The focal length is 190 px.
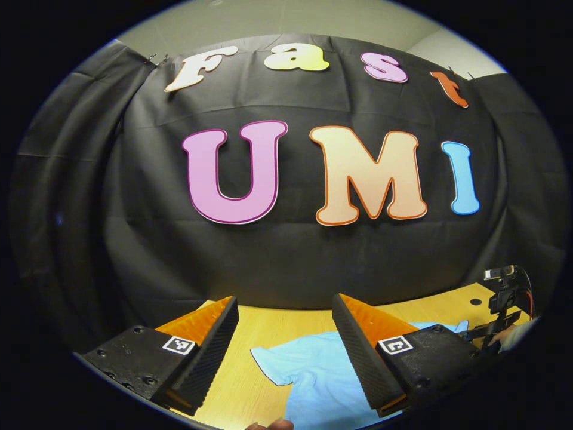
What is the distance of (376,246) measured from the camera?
0.47 metres

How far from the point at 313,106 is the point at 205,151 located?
0.36 meters

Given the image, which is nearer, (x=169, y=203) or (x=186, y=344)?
(x=186, y=344)

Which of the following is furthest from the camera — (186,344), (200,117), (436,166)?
(200,117)

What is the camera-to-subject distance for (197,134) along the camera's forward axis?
1.626ft

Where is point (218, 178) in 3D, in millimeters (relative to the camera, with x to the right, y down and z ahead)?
(-190, -115, 499)

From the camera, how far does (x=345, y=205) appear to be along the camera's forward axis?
18.59 inches

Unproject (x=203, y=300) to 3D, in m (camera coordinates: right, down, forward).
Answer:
(-0.290, 0.339, 0.562)

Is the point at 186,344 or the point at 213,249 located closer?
the point at 186,344

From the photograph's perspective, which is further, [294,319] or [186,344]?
[294,319]

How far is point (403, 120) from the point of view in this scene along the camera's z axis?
0.45m

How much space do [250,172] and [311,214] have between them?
0.20 meters

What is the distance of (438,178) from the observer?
0.44 meters

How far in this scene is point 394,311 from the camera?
0.44 m

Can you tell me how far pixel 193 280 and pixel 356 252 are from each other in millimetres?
519

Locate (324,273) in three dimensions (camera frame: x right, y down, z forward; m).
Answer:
(0.105, 0.185, 0.499)

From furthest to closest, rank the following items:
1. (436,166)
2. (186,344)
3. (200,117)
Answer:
(200,117) → (436,166) → (186,344)

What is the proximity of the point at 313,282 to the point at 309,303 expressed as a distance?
0.09 meters

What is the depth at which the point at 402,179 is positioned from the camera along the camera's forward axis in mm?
455

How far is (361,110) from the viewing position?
0.47m

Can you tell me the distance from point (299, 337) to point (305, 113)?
0.69 metres

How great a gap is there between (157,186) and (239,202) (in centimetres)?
30.3

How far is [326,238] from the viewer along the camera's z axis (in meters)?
0.48
